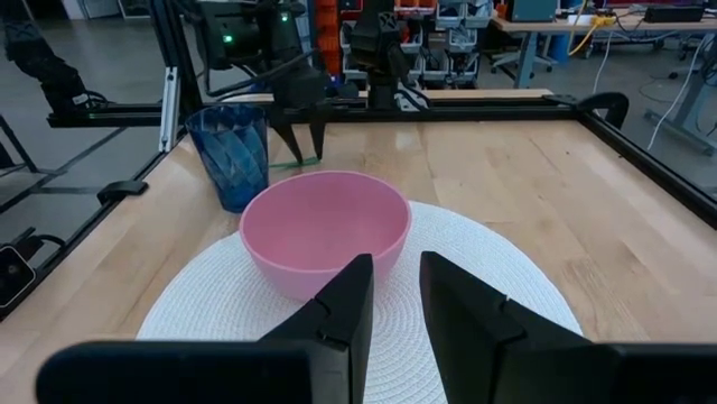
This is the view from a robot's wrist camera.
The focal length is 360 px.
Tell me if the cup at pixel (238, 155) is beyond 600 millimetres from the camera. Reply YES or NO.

NO

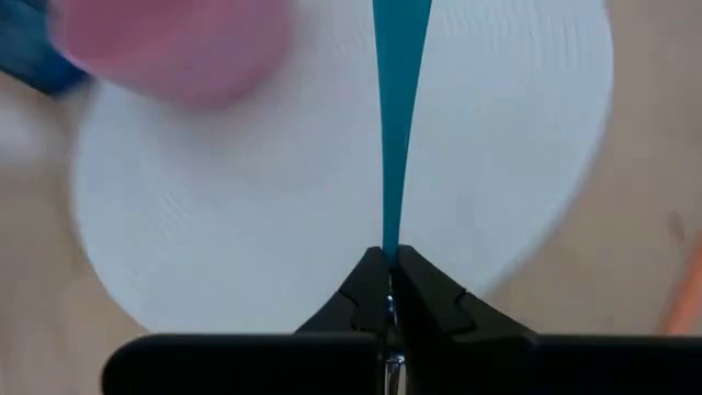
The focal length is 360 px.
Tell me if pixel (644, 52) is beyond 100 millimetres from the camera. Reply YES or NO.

YES

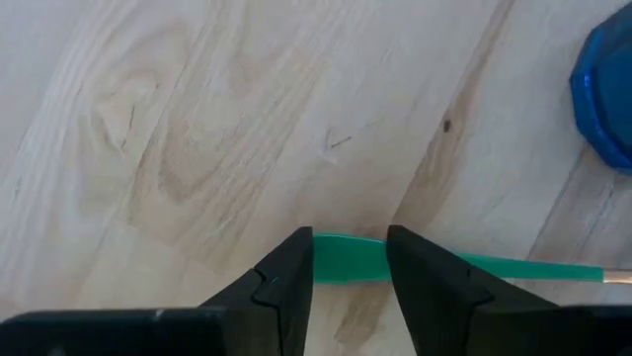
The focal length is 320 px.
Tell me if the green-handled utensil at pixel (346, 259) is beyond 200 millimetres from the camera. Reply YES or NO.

NO

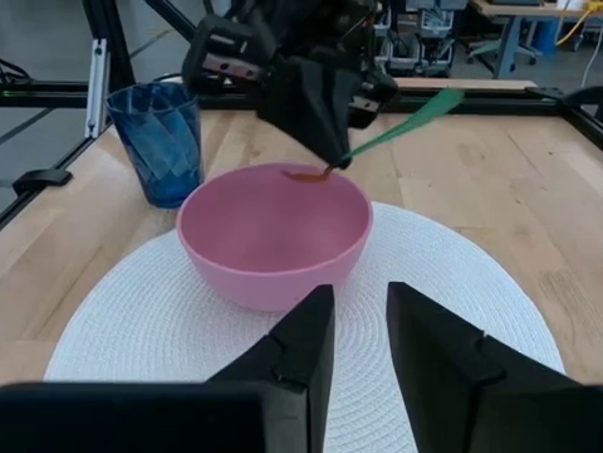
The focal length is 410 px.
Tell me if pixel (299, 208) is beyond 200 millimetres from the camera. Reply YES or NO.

YES

